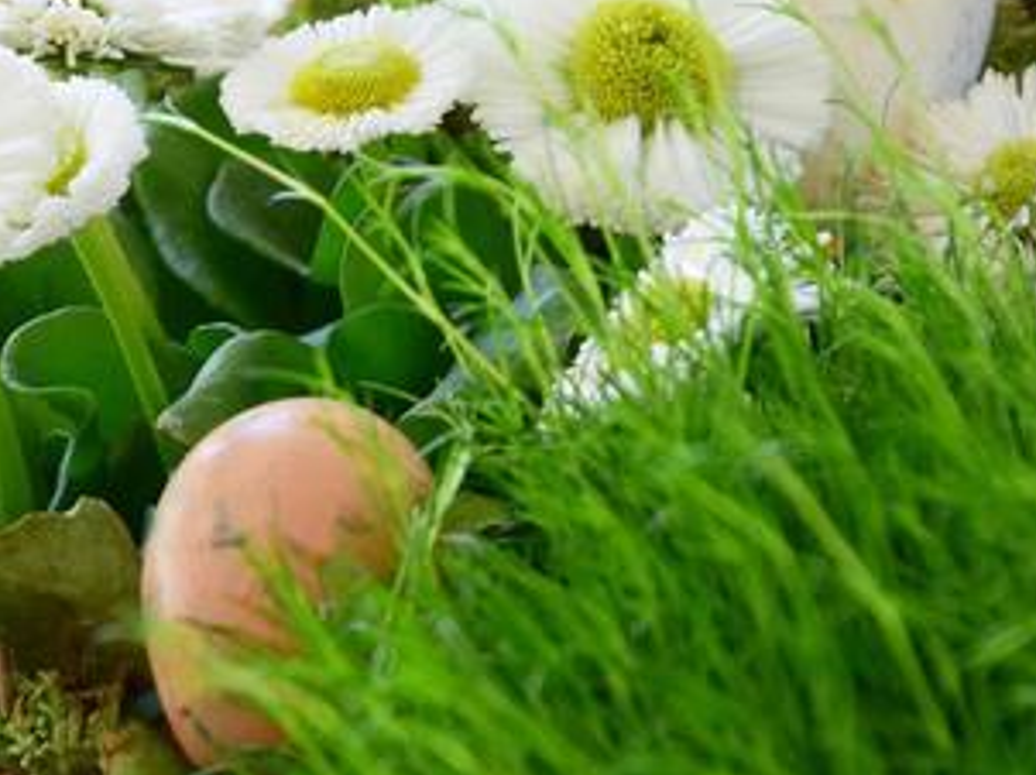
Input: i need the depth for the brown speckled egg at (262, 529)
Output: Approximately 48.2 cm.
Input: How far apart, point to point, are the brown speckled egg at (262, 529) and point (708, 327)?
Output: Around 5.6 cm, point to point.
Input: For the log: distance between point (324, 186) and the white daisy flower at (643, 84)?
Output: approx 5.5 cm
Input: i need the depth for point (595, 135)
Output: Estimated at 51.6 cm.
Input: distance from camera to the white daisy flower at (643, 84)?
Output: I'd say 52.4 cm.
